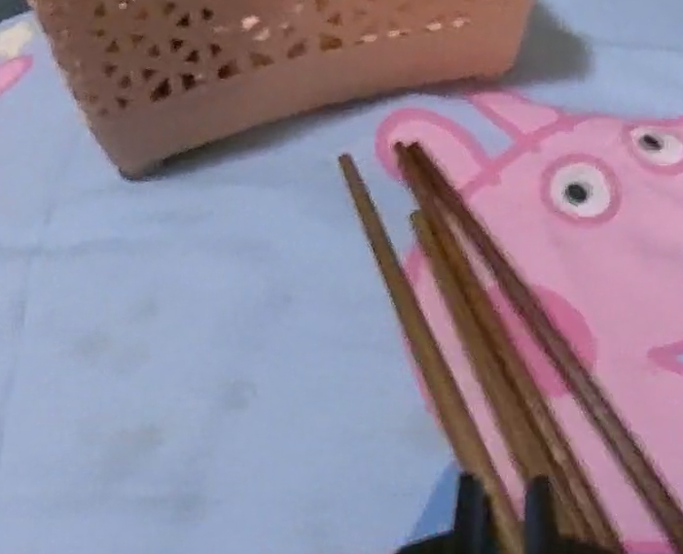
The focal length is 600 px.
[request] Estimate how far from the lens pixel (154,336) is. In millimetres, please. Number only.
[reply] 162
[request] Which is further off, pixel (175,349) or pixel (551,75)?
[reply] pixel (551,75)
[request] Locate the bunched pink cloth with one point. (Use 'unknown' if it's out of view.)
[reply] unknown
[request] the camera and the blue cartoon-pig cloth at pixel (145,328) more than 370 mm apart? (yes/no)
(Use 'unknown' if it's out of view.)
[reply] no
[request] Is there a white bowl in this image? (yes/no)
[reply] no
